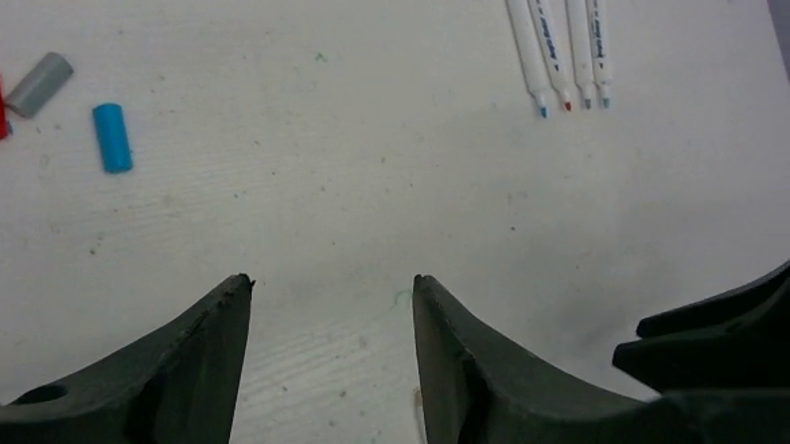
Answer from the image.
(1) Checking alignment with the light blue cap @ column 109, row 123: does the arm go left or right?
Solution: left
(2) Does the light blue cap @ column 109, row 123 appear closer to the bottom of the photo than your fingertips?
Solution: no
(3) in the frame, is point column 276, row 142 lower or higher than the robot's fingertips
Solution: higher
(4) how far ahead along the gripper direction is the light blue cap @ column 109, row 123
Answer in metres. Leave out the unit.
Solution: 0.103
